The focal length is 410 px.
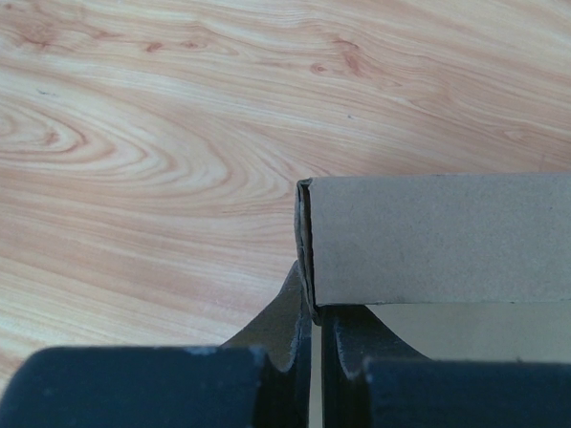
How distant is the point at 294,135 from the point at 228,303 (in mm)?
98

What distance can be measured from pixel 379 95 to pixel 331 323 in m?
0.17

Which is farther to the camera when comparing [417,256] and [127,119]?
[127,119]

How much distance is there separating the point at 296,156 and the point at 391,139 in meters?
0.05

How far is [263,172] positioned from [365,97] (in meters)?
0.07

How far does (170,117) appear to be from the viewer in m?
0.24

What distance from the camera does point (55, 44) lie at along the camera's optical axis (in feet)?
0.83

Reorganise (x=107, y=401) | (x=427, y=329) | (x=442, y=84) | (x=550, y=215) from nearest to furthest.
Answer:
1. (x=107, y=401)
2. (x=550, y=215)
3. (x=427, y=329)
4. (x=442, y=84)

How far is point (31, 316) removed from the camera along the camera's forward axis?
231 mm

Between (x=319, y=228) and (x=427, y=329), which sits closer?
(x=319, y=228)

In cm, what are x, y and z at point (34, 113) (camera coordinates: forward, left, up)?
(24.8, 14.2, 5.7)

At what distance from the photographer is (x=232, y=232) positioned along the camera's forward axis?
0.745ft

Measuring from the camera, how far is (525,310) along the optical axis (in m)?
0.20

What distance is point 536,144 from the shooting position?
0.715 ft

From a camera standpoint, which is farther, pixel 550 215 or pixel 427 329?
pixel 427 329

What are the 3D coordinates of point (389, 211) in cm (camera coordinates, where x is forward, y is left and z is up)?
(8.8, -2.3, 0.1)

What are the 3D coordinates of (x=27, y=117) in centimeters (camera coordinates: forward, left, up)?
(24.8, 14.6, 5.5)

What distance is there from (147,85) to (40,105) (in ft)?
0.20

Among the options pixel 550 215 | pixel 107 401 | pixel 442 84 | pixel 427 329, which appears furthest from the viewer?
pixel 442 84

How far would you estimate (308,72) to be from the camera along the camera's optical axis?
9.32 inches

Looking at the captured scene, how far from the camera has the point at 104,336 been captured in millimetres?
225

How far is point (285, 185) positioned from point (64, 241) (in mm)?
124

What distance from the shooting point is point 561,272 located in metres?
0.08
